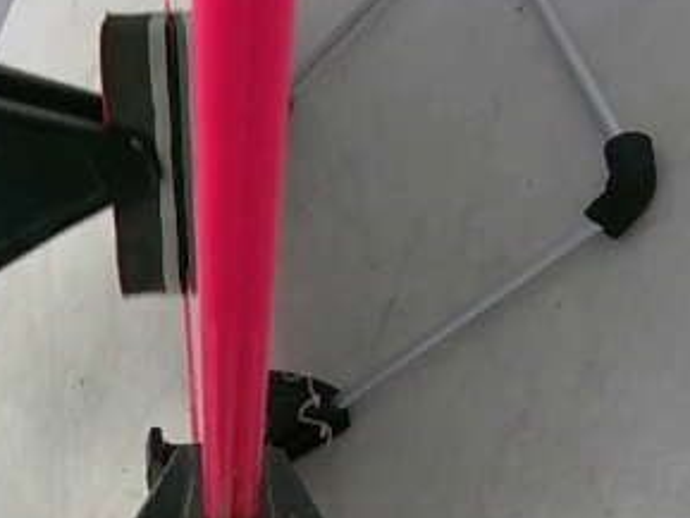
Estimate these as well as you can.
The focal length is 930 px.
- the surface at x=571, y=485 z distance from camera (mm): 213
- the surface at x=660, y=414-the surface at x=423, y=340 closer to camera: surface at x=660, y=414
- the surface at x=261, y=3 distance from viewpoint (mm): 61
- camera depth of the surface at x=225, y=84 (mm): 64
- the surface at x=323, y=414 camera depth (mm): 270
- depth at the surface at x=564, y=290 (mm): 237
